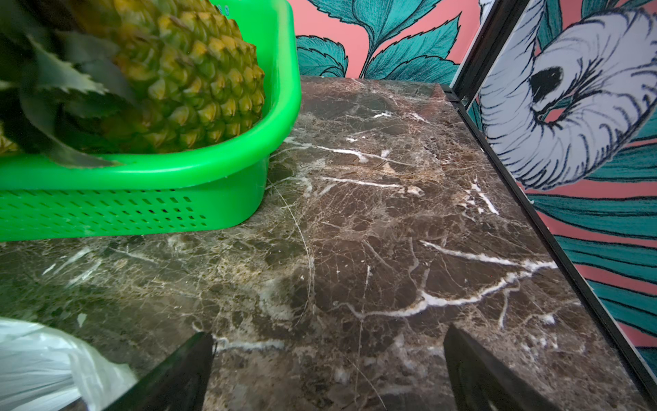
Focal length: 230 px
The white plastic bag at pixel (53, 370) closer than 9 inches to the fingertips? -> yes
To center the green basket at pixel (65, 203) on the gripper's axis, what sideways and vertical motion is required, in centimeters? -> It's 14 centimeters to the left and 4 centimeters up.
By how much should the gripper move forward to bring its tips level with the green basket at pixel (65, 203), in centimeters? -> Still 5 centimeters.
